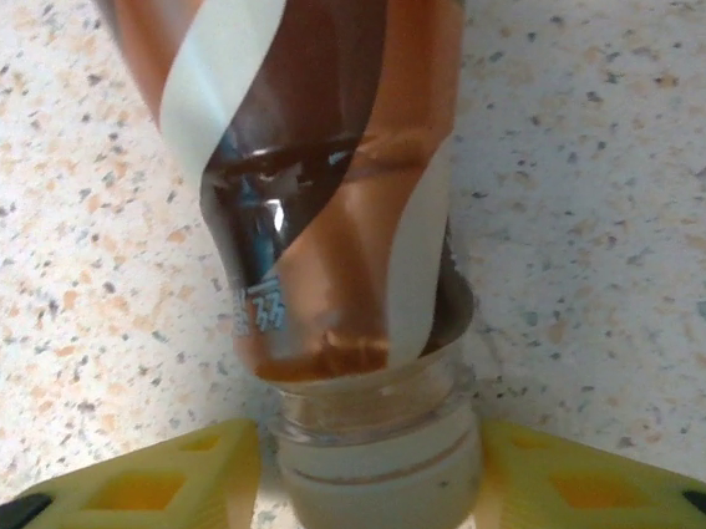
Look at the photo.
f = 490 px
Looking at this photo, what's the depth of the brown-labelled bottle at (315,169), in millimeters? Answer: 59 millimeters
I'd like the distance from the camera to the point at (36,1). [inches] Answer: 4.2 inches
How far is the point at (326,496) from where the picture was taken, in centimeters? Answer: 7.4 centimeters
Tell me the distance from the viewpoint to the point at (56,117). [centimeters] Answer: 10.5 centimeters
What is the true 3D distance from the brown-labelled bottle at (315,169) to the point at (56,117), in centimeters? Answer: 7.8 centimeters
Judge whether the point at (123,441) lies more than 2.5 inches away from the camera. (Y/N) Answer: Y
